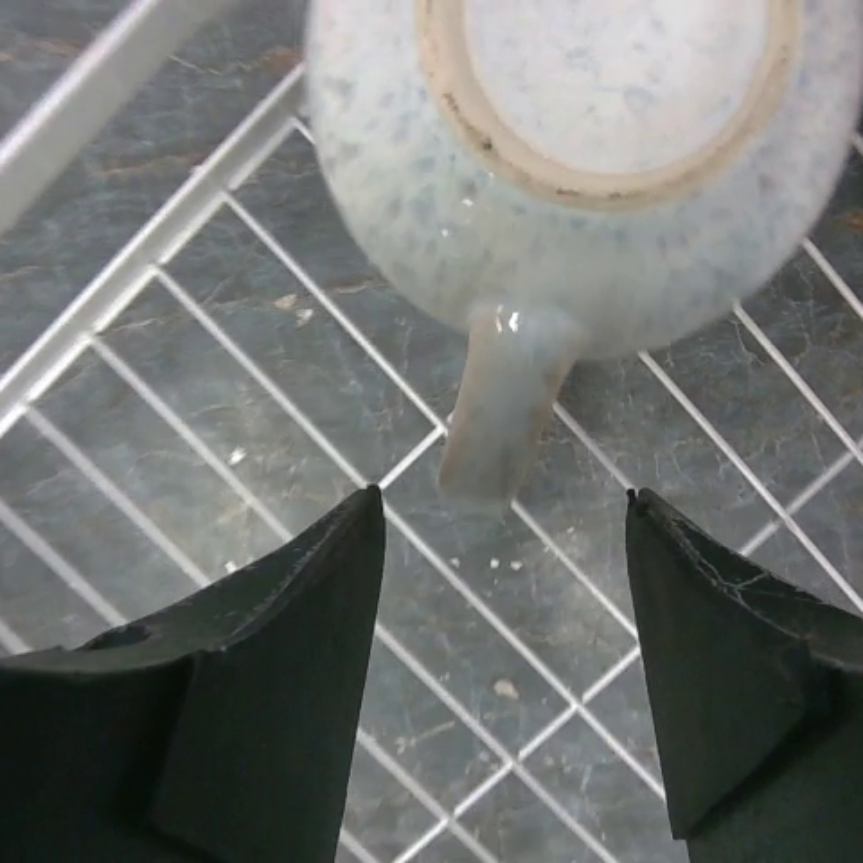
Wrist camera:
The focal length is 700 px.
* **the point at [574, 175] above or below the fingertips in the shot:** above
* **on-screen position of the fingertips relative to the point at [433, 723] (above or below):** above
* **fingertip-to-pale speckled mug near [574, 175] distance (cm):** 7.5
